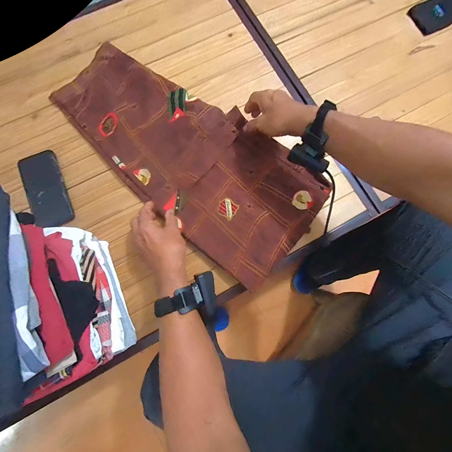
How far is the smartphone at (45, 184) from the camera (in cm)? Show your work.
Edges: (34, 154), (57, 226)
Real span across the view ≈ 15.8 cm
Span in the image = √((57 - 34)² + (226 - 154)²) = 76 px
Focal length ≈ 210 px
Distance from the camera = focal length × real span / span in the image = 210 × 15.8 / 76 = 43.7 cm
